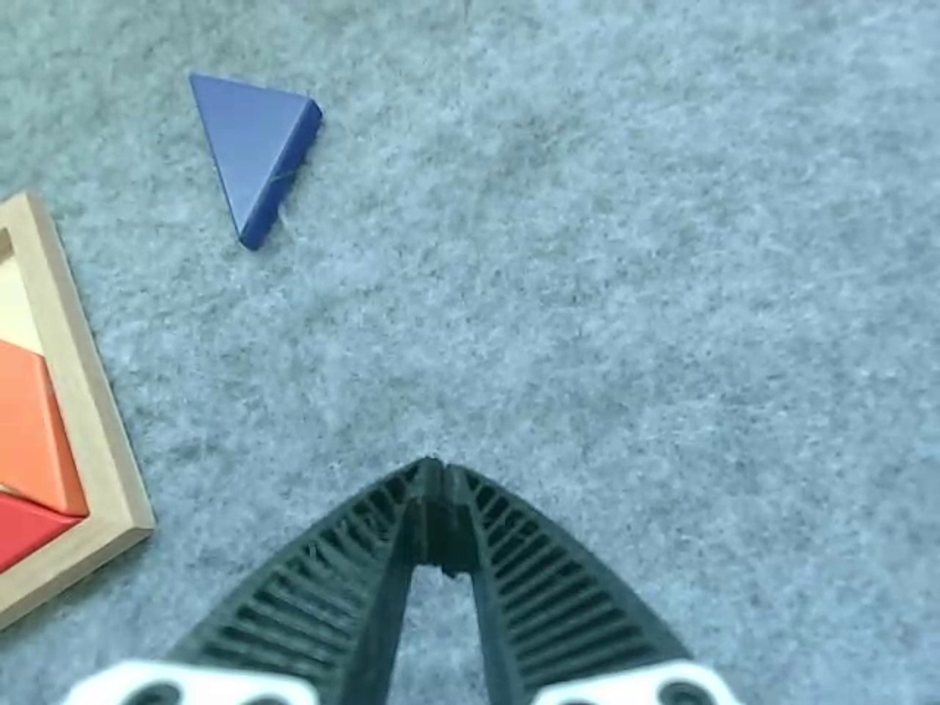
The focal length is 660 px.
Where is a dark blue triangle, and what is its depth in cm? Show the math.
Location: (254, 140)
Edge pixels: (215, 164), (318, 133)
Apparent size = sqrt((318 - 215)^2 + (164 - 133)^2) = 108 px
Actual size ≈ 3.1 cm
Distance from the camera = focal length * actual size / apparent size = 660 * 3.1 / 108 = 18.9 cm
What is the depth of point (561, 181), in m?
0.174
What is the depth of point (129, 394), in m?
0.185
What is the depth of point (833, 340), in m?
0.146
